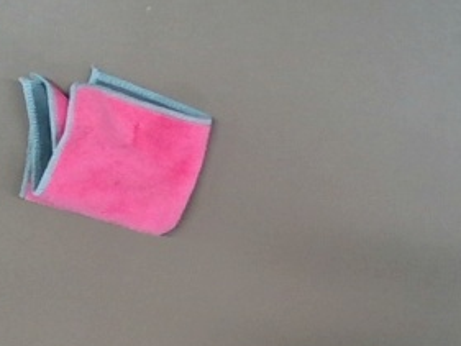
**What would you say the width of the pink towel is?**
0.147 m

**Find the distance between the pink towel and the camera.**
0.536 m

